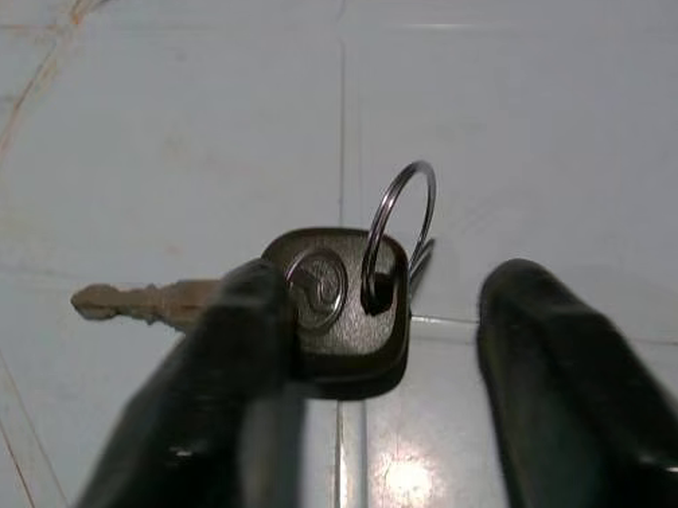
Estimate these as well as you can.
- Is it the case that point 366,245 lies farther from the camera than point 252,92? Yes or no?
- No.
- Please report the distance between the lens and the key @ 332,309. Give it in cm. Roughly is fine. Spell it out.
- Eleven centimetres.
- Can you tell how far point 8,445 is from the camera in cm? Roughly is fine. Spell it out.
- Eleven centimetres.
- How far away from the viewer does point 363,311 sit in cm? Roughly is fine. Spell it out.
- Eleven centimetres.
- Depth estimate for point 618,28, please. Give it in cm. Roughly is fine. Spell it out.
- Eighteen centimetres.
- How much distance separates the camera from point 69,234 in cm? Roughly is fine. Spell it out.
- Fourteen centimetres.
